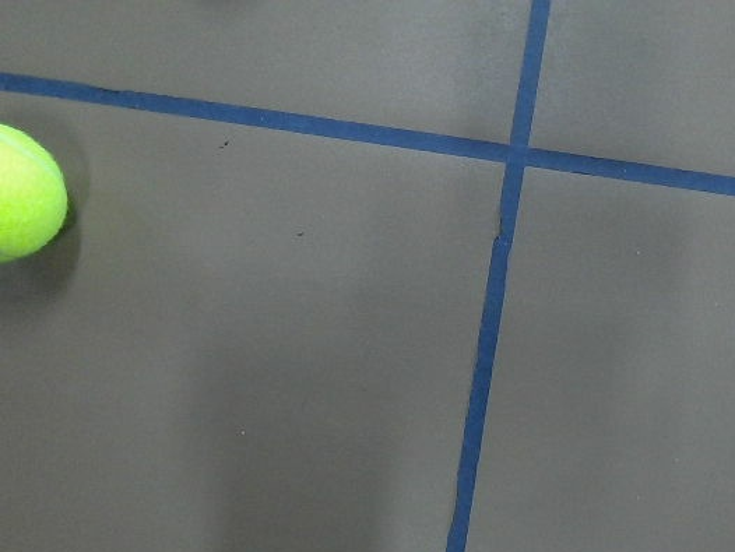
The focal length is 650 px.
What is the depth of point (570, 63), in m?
0.35
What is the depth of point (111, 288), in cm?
35.3
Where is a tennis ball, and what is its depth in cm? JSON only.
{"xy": [32, 187], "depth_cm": 30.9}
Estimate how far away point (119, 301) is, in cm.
35.3
